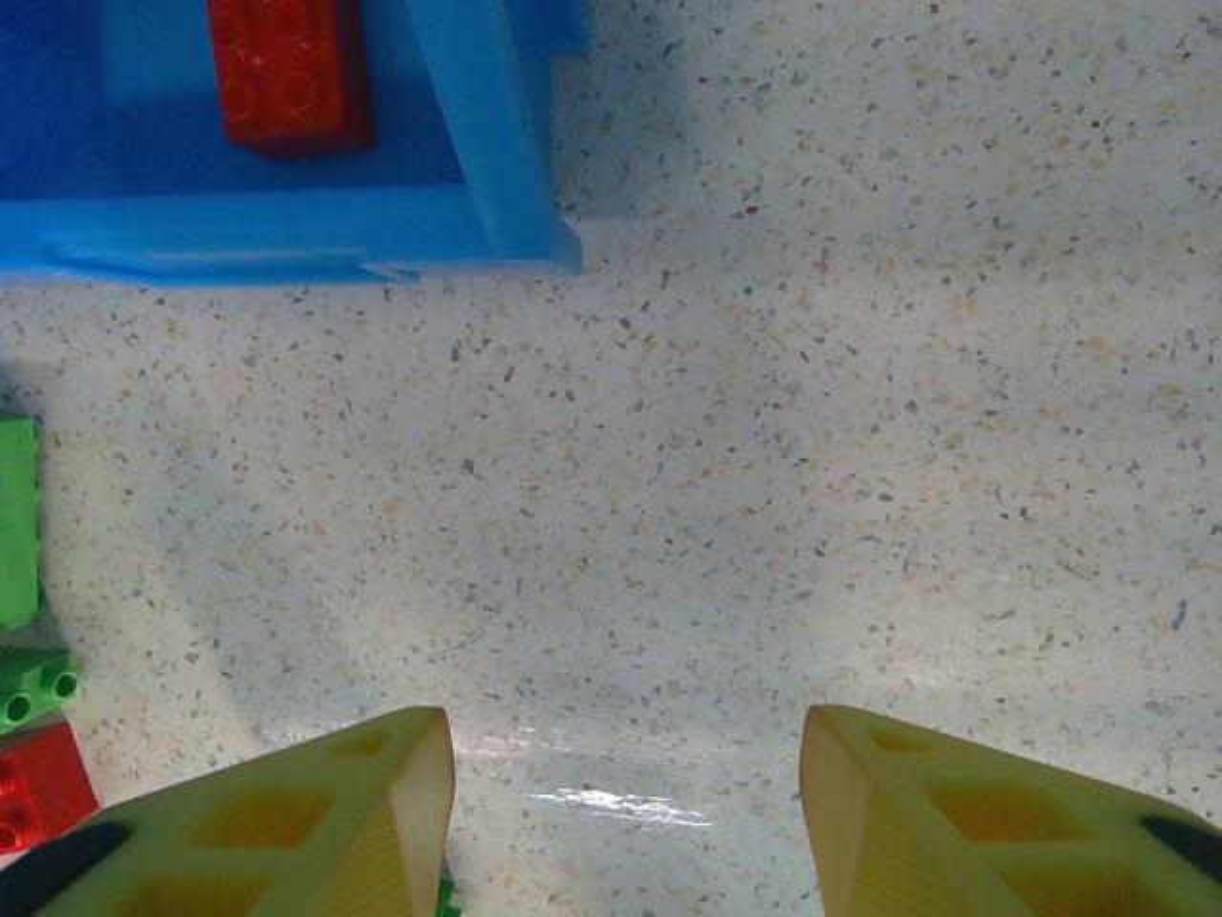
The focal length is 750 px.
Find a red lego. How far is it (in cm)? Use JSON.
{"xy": [291, 56], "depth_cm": 17.9}
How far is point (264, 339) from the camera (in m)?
0.214
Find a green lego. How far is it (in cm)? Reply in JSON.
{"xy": [20, 488], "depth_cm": 22.0}
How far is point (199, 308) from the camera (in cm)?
21.6
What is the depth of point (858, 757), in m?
0.074
